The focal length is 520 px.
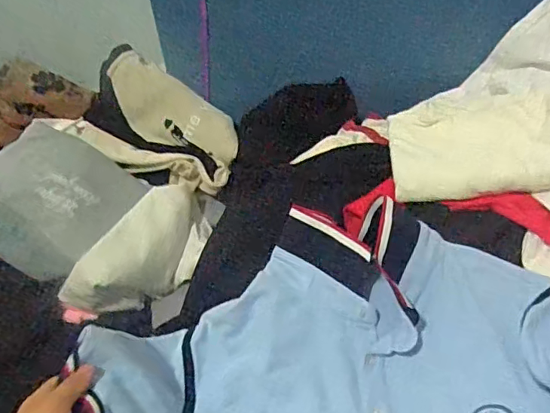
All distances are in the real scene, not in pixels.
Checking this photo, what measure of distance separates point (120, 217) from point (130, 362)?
24.5 centimetres

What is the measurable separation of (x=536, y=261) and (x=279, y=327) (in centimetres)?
26.9

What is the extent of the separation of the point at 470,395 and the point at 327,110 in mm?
400

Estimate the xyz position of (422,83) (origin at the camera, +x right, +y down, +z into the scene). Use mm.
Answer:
(207, -173, 714)

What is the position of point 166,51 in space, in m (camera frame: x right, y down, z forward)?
(-0.155, -0.222, 0.756)

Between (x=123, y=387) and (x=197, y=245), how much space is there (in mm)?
238

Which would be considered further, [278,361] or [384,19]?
[384,19]

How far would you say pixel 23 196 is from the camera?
0.628m

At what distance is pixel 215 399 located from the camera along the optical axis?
518mm

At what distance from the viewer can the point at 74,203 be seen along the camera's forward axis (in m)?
0.644

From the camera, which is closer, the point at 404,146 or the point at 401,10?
the point at 404,146

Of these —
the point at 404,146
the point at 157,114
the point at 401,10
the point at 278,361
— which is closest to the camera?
the point at 278,361

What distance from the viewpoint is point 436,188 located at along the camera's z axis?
0.568 metres

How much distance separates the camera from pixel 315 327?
1.732 feet

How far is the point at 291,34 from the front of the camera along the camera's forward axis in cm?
68.9

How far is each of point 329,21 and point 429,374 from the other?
0.456m

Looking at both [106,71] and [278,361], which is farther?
[106,71]

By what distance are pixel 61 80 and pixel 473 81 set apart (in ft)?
2.032

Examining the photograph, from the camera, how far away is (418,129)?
2.057 ft

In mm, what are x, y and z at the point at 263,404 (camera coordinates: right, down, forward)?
(-10, 185, 504)

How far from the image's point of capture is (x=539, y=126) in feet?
1.824

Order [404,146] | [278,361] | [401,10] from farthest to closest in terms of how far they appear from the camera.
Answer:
[401,10] → [404,146] → [278,361]

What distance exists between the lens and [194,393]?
53.1 cm
